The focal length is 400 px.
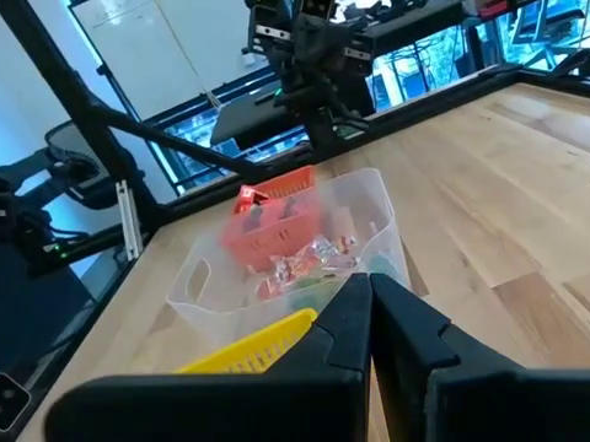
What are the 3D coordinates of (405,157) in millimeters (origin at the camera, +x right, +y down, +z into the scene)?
(167, -96, 592)

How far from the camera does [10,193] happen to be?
0.739 metres

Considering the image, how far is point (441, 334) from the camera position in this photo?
68mm

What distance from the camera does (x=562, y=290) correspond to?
0.870 ft

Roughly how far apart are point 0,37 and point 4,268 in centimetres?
177.0

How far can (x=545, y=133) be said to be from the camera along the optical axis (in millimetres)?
474

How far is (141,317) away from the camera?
0.501 m

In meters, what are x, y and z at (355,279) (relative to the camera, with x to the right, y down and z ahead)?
(0.016, 0.015, 0.100)

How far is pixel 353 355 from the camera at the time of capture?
0.062 meters

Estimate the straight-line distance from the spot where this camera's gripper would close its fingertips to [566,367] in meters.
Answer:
0.189

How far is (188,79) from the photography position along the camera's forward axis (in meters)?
3.073

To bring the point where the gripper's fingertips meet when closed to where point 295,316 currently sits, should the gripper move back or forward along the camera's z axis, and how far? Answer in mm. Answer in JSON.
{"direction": "forward", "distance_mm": 169}

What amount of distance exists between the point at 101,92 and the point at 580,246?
352.2 cm

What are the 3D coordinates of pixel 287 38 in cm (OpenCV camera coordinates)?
(-0.9, -23.9, 52.7)

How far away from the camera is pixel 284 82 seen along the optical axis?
0.651 metres

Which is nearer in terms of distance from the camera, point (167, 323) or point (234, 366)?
point (234, 366)

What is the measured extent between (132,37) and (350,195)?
3113mm

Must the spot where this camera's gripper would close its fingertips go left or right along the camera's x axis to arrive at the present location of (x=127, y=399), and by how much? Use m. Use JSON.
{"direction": "left", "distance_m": 0.037}

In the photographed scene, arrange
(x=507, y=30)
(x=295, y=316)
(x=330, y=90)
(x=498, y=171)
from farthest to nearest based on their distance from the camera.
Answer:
(x=507, y=30) > (x=330, y=90) > (x=498, y=171) > (x=295, y=316)

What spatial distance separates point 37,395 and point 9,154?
10.397 feet

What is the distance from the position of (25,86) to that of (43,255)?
299.5 centimetres

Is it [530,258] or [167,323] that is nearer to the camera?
[530,258]

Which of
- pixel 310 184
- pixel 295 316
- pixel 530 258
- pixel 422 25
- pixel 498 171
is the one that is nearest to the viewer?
pixel 295 316

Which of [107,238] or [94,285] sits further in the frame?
[94,285]

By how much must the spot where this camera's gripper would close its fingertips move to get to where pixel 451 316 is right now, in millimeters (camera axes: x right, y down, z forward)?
(96, 53, 184)

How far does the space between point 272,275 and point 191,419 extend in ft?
1.263

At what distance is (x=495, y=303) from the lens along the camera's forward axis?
11.07 inches
